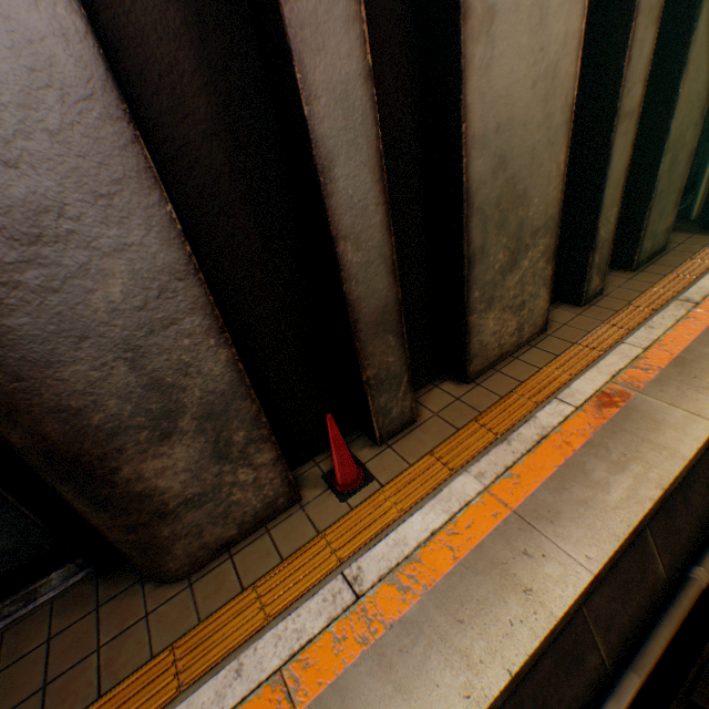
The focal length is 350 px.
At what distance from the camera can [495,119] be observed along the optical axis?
116 inches

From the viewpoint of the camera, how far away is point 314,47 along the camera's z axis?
1.99 m

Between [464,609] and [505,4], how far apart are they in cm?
430

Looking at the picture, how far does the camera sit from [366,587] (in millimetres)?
2609

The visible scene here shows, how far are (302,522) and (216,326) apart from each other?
1.93m

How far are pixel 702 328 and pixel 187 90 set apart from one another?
18.9 ft

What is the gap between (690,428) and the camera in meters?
3.20

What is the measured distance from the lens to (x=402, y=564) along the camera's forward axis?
2707 mm

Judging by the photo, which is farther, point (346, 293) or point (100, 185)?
point (346, 293)

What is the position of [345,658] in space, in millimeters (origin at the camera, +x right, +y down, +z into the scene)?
(-61, 1972, 2299)

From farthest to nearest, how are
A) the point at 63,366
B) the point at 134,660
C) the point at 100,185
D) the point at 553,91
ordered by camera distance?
the point at 553,91 → the point at 134,660 → the point at 63,366 → the point at 100,185

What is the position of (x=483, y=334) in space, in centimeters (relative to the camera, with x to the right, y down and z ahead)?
(146, -23, 400)

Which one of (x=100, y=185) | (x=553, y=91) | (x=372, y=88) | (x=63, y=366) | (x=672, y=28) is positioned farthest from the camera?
(x=672, y=28)

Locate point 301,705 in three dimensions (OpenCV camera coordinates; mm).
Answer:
(-319, 2129, 2152)

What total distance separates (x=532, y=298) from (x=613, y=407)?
4.87ft

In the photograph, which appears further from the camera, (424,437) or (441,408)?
(441,408)

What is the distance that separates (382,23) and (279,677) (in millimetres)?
4473

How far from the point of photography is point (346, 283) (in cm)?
270

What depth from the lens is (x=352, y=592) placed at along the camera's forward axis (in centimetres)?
260

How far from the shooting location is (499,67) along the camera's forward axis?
2.76m

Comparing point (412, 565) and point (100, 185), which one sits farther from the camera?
point (412, 565)

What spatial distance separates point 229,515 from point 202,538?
261 mm

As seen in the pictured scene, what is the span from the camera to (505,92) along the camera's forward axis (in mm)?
2895
